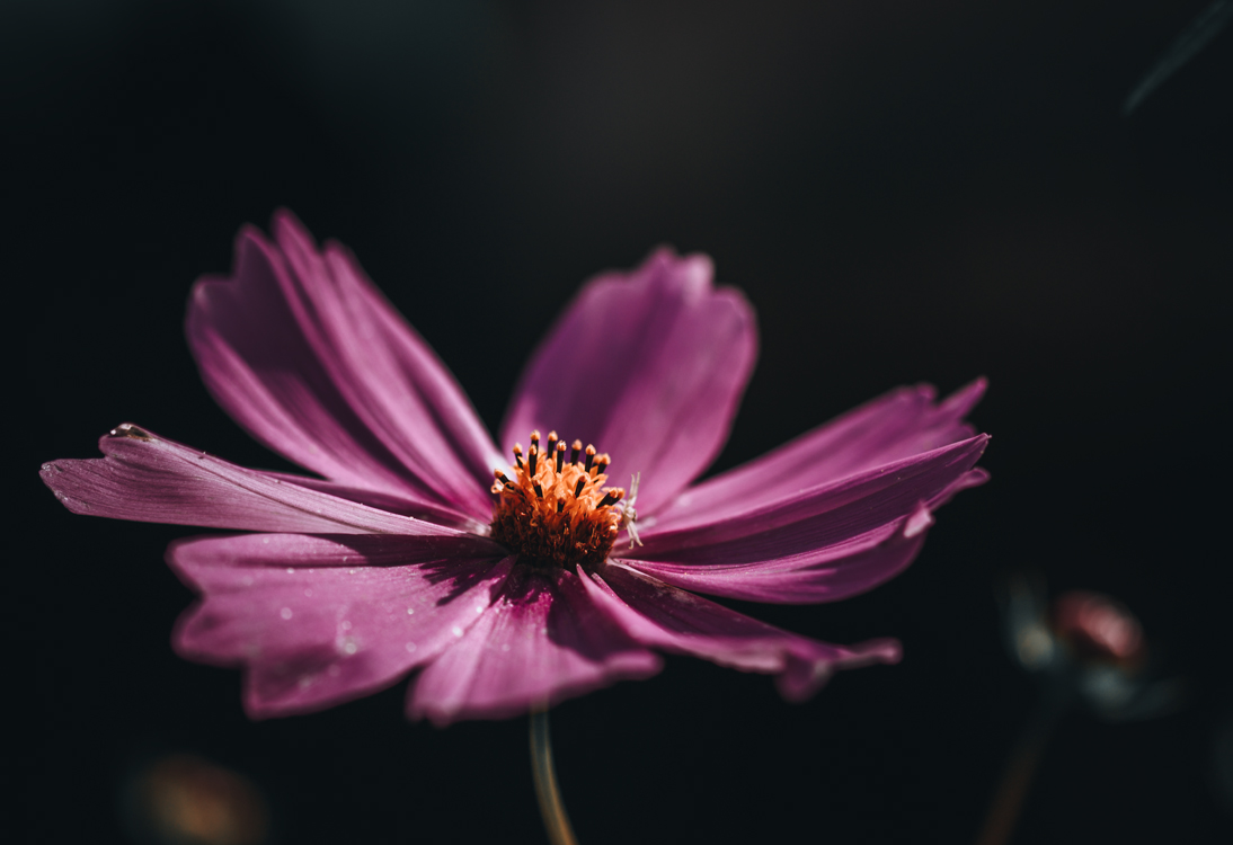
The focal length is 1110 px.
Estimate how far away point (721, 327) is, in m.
0.108
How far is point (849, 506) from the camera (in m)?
0.082
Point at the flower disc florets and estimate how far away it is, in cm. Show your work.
Location: (558, 505)
Edge pixels: (514, 446), (605, 557)
Size in the image = sqrt((605 - 514)**2 + (557 - 446)**2) = 144 px
True size ~ 1.2 cm
Distance = focal length * true size / size in the image = 1110 * 1.2 / 144 = 9.2 cm
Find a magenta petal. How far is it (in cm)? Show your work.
Location: (206, 490)
Edge pixels: (43, 464), (458, 531)
Size in the image = sqrt((458 - 43)**2 + (531 - 464)**2) = 420 px
True size ~ 2.8 cm
Distance = focal length * true size / size in the image = 1110 * 2.8 / 420 = 7.4 cm
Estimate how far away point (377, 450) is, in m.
0.096
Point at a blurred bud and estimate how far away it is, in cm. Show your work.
Location: (1085, 650)
Edge pixels: (1005, 595), (1170, 710)
Size in the image = sqrt((1170 - 1005)**2 + (710 - 595)**2) = 201 px
True size ~ 1.9 cm
Distance = focal length * true size / size in the image = 1110 * 1.9 / 201 = 10.5 cm
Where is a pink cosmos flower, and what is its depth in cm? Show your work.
Location: (508, 515)
Edge pixels: (42, 471), (982, 478)
Size in the image = sqrt((982 - 42)**2 + (478 - 471)**2) = 940 px
True size ~ 7.5 cm
Distance = focal length * true size / size in the image = 1110 * 7.5 / 940 = 8.9 cm
